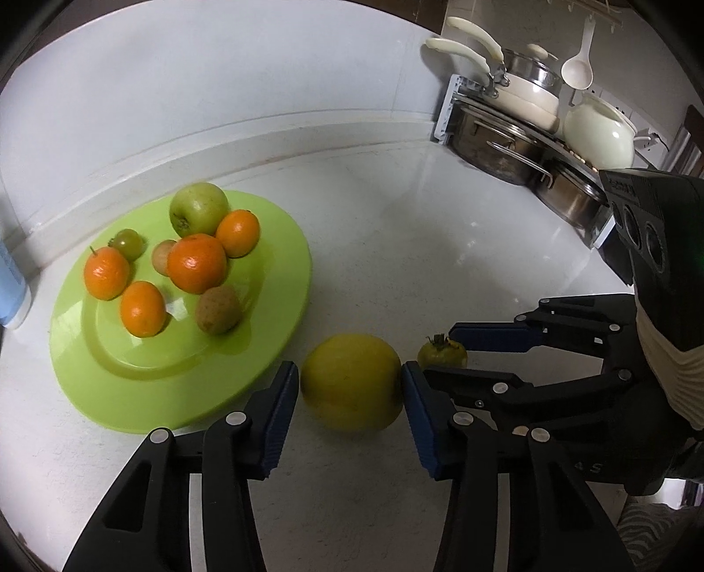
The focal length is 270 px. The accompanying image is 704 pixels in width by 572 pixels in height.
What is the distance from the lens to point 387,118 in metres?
0.40

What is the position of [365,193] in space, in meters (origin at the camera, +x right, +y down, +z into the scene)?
(0.019, -0.119, 0.290)

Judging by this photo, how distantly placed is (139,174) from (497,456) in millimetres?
359

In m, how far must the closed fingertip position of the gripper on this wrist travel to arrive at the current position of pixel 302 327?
0.05

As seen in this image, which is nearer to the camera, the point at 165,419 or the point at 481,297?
the point at 165,419

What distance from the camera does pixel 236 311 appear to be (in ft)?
0.48

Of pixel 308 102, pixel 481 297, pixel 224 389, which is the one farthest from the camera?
pixel 308 102

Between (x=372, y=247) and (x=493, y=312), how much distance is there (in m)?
0.12

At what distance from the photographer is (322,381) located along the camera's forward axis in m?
0.11

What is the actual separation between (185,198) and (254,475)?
19.0 centimetres

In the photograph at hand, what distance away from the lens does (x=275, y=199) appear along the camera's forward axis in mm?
259

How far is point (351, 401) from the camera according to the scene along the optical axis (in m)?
0.10

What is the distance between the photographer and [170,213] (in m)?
0.17

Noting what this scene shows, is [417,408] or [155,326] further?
[155,326]

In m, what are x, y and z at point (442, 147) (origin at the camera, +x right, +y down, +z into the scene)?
(0.200, -0.324, 0.486)

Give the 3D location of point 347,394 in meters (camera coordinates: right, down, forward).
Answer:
(0.000, 0.038, 0.104)

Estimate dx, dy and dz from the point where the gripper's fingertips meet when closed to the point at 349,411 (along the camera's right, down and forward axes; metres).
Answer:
(0.001, 0.011, -0.026)

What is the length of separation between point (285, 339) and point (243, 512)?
0.339ft

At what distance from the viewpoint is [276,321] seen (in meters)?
0.15

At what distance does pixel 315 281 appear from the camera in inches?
7.73

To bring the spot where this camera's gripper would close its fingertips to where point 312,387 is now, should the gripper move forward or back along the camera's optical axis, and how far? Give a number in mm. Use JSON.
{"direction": "back", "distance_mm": 21}

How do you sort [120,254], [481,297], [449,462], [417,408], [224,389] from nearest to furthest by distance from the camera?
1. [449,462]
2. [417,408]
3. [224,389]
4. [120,254]
5. [481,297]

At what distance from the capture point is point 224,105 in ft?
0.76

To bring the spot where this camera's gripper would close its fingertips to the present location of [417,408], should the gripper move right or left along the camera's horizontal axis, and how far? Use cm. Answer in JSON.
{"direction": "right", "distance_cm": 2.5}

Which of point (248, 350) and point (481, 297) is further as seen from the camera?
point (481, 297)

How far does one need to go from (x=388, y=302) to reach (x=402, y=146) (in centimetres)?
37.8

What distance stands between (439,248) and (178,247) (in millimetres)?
220
